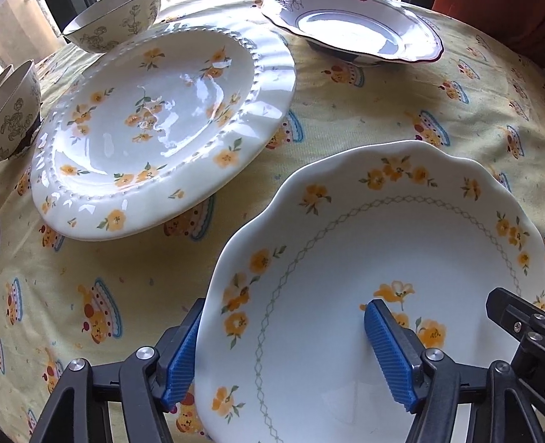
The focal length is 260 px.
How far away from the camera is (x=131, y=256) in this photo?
13.5 centimetres

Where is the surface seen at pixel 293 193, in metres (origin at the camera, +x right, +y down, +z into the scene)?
(0.009, -0.012, 0.107)

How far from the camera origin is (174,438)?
0.324 feet

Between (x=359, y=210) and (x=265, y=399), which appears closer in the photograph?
(x=265, y=399)

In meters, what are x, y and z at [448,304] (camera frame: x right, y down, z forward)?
(0.099, 0.046, 0.115)

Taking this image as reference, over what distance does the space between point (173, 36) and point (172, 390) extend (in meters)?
0.246

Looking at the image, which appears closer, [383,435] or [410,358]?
[410,358]

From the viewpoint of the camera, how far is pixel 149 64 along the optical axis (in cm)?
17.8

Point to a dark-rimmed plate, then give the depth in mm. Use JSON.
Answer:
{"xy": [353, 27], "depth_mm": 205}

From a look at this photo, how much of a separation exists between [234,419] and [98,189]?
136mm

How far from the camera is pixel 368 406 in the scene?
0.098 metres

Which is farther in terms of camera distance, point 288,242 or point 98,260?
point 98,260

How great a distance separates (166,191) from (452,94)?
0.256 meters

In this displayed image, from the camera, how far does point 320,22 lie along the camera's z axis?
8.14 inches

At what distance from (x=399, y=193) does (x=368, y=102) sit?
90 millimetres

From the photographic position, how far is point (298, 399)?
0.097 m

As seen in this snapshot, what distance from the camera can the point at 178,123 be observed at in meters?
0.159

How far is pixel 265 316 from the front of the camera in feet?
0.345
